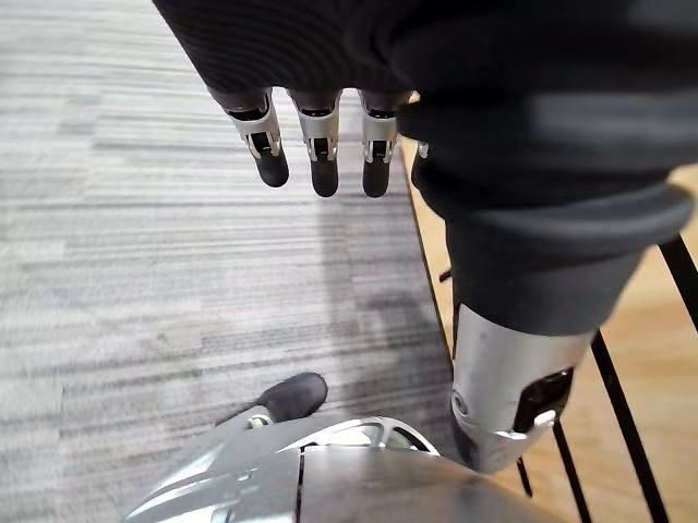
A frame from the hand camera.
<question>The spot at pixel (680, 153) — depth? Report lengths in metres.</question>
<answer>0.054 m</answer>
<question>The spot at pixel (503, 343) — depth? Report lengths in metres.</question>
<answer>0.084 m</answer>
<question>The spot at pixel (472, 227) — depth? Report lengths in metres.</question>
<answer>0.067 m</answer>
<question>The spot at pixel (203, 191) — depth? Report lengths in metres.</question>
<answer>0.653 m</answer>
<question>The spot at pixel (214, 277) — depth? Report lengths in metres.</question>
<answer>0.597 m</answer>
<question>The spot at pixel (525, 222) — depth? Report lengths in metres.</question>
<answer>0.061 m</answer>
